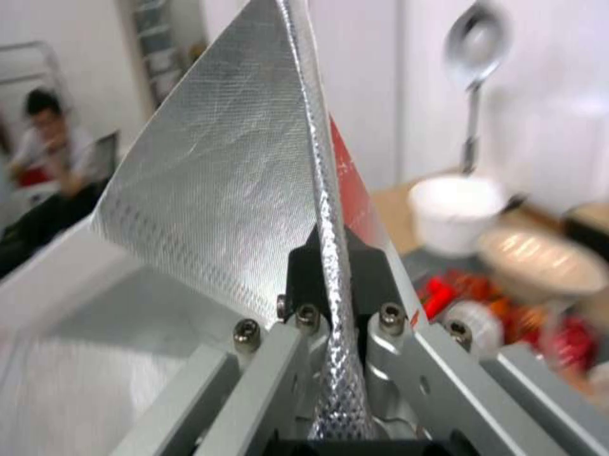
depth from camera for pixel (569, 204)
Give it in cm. 74.2
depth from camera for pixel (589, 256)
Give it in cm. 60.0
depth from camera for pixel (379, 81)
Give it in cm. 143.7
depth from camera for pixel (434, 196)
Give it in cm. 87.7
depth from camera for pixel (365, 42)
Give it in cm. 138.7
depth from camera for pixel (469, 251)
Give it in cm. 71.7
